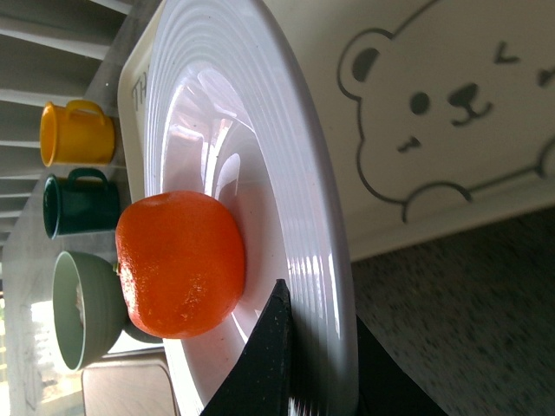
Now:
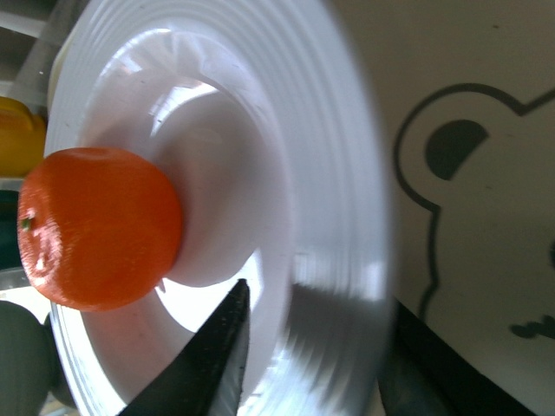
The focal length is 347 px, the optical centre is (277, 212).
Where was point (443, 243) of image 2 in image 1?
[364, 117]
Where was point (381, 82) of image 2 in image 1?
[328, 38]
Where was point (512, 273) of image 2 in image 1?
[395, 121]
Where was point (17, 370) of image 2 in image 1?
[108, 298]
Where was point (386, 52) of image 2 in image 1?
[329, 20]
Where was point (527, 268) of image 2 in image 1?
[401, 116]
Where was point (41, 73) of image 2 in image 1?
[107, 85]
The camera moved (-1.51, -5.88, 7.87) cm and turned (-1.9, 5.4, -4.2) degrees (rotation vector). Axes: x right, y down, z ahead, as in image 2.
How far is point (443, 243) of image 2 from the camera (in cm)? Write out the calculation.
In image 1: (364, 117)
Lens distortion: small
Without the rotation = (364, 117) rotated by (1.9, -5.4, 4.2) degrees = (338, 112)
Parallax in y = 112 − 243 = -131 px
Pixels from centre = 112 − 212 = -100 px
Depth = (focal length × move down − pixels from centre × move ahead) / parallax = (347 × (-5.88) − (-100) × 7.87) / (-131) = (-2040.36 − (-787)) / (-131) = -1253.36 / (-131) = 9.6 cm
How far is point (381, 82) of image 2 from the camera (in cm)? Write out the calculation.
In image 1: (328, 38)
Lens distortion: small
Without the rotation = (328, 38) rotated by (1.9, -5.4, 4.2) degrees = (309, 28)
Parallax in x = 309 − 381 = -72 px
Pixels from centre = 309 − 277 = 32 px
Depth = (focal length × move right − pixels from centre × move ahead) / parallax = (347 × (-1.51) − 32 × 7.87) / (-72) = (-523.97 − 251.84) / (-72) = -775.81 / (-72) = 10.8 cm
